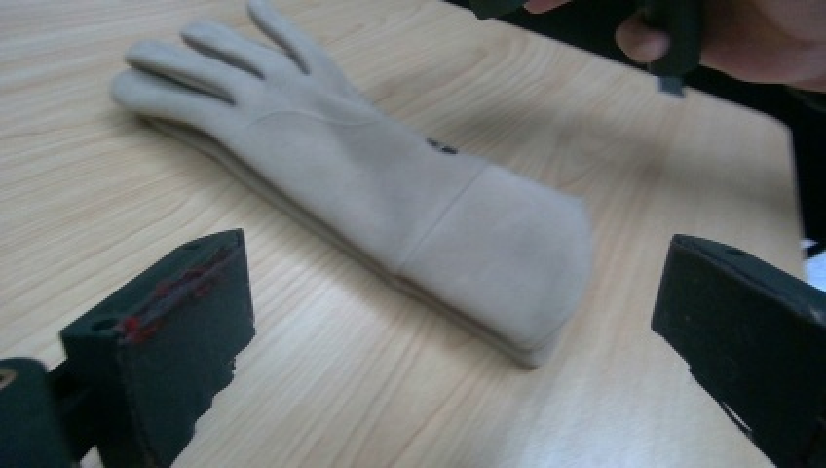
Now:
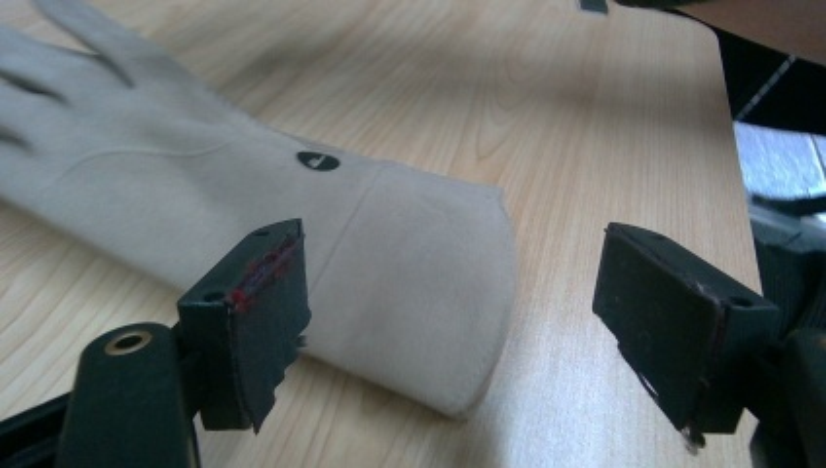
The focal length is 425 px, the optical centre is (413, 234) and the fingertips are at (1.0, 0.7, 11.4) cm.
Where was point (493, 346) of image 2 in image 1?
[570, 302]
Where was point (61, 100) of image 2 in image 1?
[258, 74]
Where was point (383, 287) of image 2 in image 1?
[482, 244]
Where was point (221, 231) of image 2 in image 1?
[360, 181]
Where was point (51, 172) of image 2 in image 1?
[246, 119]
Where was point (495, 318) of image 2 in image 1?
[573, 283]
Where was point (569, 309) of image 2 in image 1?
[629, 310]
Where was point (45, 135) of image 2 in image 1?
[246, 94]
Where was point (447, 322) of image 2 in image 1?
[531, 279]
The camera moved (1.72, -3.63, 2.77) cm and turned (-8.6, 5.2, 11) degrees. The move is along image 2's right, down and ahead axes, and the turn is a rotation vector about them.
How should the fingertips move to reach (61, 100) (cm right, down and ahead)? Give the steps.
In image 1: (258, 74)
Lens distortion: small
Without the rotation = (258, 74) rotated by (8.6, -5.2, -11) degrees = (162, 29)
Disparity in x = 162 - 61 = 101 px
Pixels from centre = 162 - 413 = -251 px
Depth = (focal length * move right - pixels from centre * move ahead) / disparity = (425 * 1.72 - (-251) * 2.77) / 101 = (731 - (-695.27)) / 101 = 1426.27 / 101 = 14.1 cm
Right of the camera = (x - centre x) * depth / focal length = (61 - 413) * 14.1 / 425 = -11.7 cm
Down from the camera = (y - centre y) * depth / focal length = (100 - 234) * 14.1 / 425 = -4.4 cm
From the fingertips = (right, down, depth) - fingertips = (-11.7, -4.4, 14.1) - (1.0, 0.7, 11.4) = (-12.7, -5.1, 2.7) cm
Between the fingers? no
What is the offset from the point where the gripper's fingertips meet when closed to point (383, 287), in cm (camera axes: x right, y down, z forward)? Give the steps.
In image 1: (482, 244)
Lens distortion: small
Without the rotation = (482, 244) rotated by (8.6, -5.2, -11) degrees = (438, 171)
Disparity in y = 171 - 287 = -116 px
Pixels from centre = 171 - 234 = -63 px
Depth = (focal length * move down - pixels from centre * move ahead) / disparity = (425 * (-3.63) - (-63) * 2.77) / (-116) = (-1542.75 - (-174.51)) / (-116) = -1368.24 / (-116) = 11.8 cm
Right of the camera = (x - centre x) * depth / focal length = (383 - 413) * 11.8 / 425 = -0.8 cm
Down from the camera = (y - centre y) * depth / focal length = (287 - 234) * 11.8 / 425 = 1.5 cm
From the fingertips = (right, down, depth) - fingertips = (-0.8, 1.5, 11.8) - (1.0, 0.7, 11.4) = (-1.8, 0.8, 0.4) cm
Between the fingers? yes
